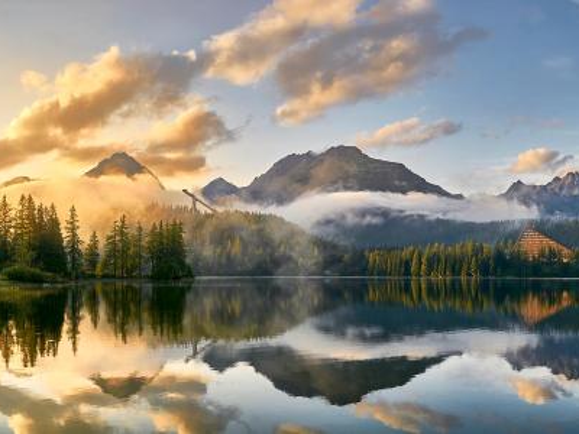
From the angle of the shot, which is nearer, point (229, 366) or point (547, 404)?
point (547, 404)

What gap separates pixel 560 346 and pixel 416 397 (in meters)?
22.8

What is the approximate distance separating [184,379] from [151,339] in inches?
693

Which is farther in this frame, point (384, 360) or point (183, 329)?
point (183, 329)

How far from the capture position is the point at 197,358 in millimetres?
41951

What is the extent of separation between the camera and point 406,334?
56069 millimetres

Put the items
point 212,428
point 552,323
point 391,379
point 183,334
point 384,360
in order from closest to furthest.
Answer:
1. point 212,428
2. point 391,379
3. point 384,360
4. point 183,334
5. point 552,323

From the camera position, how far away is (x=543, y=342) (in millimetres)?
50835

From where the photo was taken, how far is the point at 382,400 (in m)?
29.7

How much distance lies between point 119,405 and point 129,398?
1393mm

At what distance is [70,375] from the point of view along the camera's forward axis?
3625 cm

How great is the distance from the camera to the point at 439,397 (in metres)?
30.3

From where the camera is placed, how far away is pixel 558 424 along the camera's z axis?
2487 centimetres

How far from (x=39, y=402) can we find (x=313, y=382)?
1185cm

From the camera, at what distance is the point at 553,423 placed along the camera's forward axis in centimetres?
2506

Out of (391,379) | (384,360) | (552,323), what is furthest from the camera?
(552,323)

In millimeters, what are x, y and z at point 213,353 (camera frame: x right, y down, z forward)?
(-4560, 8300, 43957)

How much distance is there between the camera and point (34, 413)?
1088 inches

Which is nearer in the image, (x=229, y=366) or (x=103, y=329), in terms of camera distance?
(x=229, y=366)

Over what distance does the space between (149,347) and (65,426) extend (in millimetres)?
21544

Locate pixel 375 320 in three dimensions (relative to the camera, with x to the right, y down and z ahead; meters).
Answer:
(8.51, 10.25, 70.20)

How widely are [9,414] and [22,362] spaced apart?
13401 mm

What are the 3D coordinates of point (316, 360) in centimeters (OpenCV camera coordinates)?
(155, 827, 4106)
